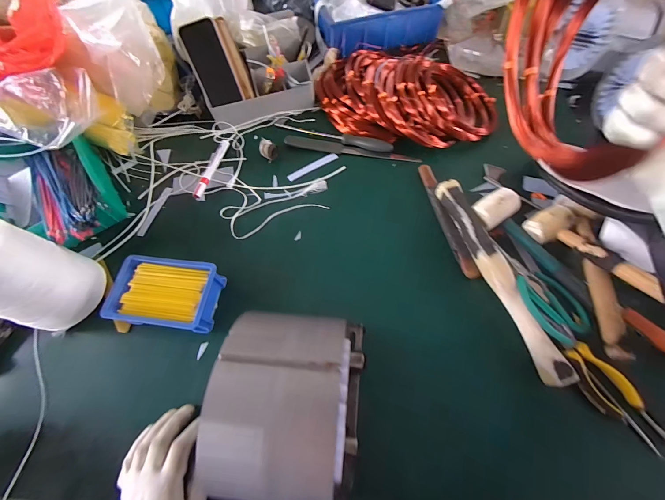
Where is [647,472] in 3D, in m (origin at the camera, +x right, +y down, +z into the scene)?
(0.358, 0.253, 0.318)

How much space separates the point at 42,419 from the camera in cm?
37.9

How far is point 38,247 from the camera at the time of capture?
1.184ft

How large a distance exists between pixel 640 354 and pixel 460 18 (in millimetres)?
772

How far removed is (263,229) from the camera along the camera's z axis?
19.83 inches

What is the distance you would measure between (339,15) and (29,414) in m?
0.906

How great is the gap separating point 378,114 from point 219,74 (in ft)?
1.050

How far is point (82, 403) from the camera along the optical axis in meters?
0.398

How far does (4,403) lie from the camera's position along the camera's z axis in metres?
0.394

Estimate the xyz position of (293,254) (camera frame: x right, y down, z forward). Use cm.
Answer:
(-6.9, 0.8, 49.6)

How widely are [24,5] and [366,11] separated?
0.618 meters

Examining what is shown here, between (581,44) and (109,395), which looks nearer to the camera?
(109,395)

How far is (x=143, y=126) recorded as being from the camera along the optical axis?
597 millimetres

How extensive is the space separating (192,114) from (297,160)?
10.66 inches

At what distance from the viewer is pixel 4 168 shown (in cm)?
48.7

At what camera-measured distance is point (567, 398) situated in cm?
38.5

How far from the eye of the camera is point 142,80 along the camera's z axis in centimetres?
52.7

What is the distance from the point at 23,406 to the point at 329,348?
0.480m

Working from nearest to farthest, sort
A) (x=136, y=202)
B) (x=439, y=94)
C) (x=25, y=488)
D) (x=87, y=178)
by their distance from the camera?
(x=25, y=488), (x=87, y=178), (x=136, y=202), (x=439, y=94)

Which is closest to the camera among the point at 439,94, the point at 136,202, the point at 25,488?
the point at 25,488

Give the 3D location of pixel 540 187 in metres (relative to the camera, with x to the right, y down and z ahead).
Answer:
(0.377, -0.113, 0.505)

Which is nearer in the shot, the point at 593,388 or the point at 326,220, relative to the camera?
the point at 593,388
